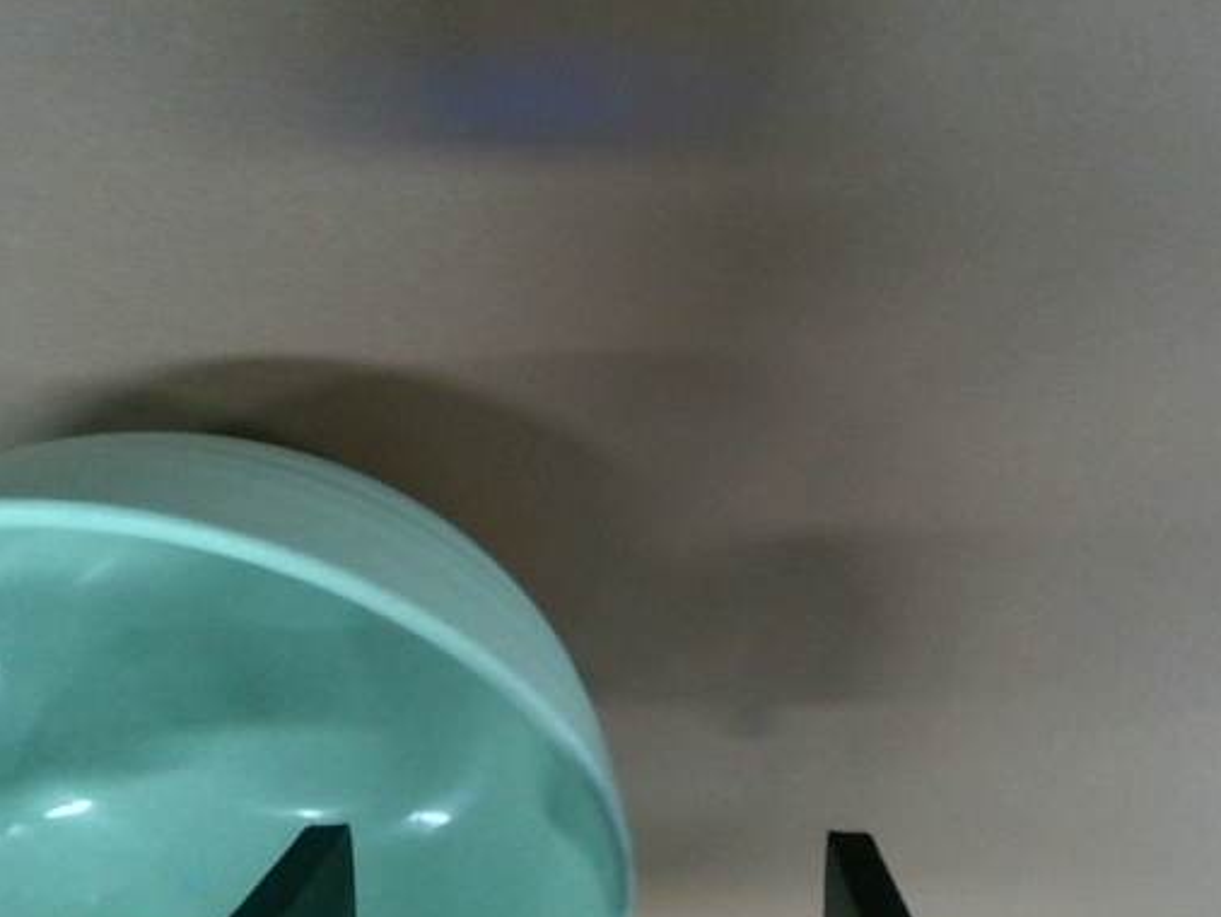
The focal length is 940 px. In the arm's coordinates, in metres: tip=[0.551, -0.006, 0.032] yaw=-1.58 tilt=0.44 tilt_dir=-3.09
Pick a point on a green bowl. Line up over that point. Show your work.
Green bowl: pixel (172, 650)
Where the gripper would land: (596, 862)
Offset right in the image ≈ -0.076 m
Offset up in the image ≈ 0.029 m
Image right, in the arm's axes = (cos(yaw), sin(yaw)) = (cos(-1.58), sin(-1.58)) = (-0.009, -1.000)
Image up, in the arm's axes = (-sin(yaw), cos(yaw)) = (1.000, -0.009)
Move = offset right * image right + offset up * image up = -0.076 * (-0.009, -1.000) + 0.029 * (1.000, -0.009) = (0.030, 0.076) m
Goal = tip + move = (0.551, -0.006) + (0.030, 0.076) = (0.581, 0.070) m
Distance to move = sqrt(0.030^2 + 0.076^2) = 0.082 m
Already lined up (within 0.02 m)? 0.082 >= 0.02, so no
